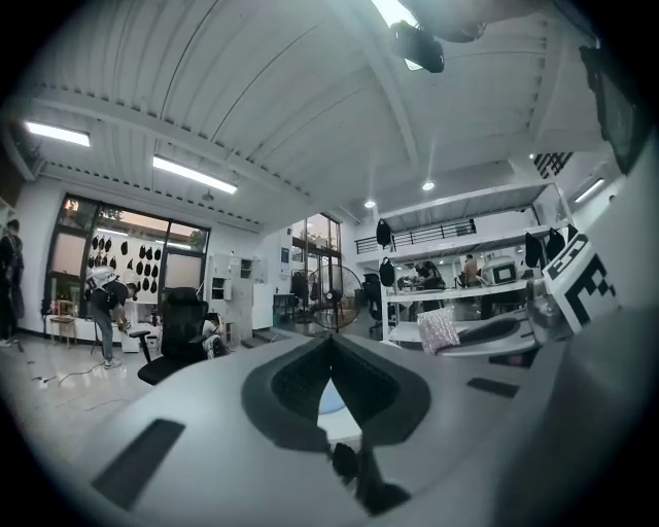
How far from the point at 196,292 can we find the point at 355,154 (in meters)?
2.575

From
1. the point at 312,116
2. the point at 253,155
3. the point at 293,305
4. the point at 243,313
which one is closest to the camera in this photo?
the point at 312,116

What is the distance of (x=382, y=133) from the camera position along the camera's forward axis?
1.534 meters

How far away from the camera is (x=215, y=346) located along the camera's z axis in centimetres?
181.6

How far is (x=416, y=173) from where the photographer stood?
6.734 feet

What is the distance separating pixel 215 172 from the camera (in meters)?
1.879

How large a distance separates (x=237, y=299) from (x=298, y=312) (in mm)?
1873

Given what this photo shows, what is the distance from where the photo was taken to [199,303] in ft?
4.108

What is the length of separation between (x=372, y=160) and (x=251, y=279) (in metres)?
3.210

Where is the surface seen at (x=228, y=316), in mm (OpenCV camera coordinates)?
(-1960, 1110, 2611)

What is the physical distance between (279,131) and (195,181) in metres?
1.746

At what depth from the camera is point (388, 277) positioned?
1435mm

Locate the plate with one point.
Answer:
(326, 396)

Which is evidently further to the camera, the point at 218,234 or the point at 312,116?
the point at 218,234

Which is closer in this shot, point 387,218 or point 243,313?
point 387,218

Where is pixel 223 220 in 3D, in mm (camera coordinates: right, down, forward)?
(-2406, -895, 3111)

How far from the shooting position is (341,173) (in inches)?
90.48

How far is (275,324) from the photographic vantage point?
134.43 inches
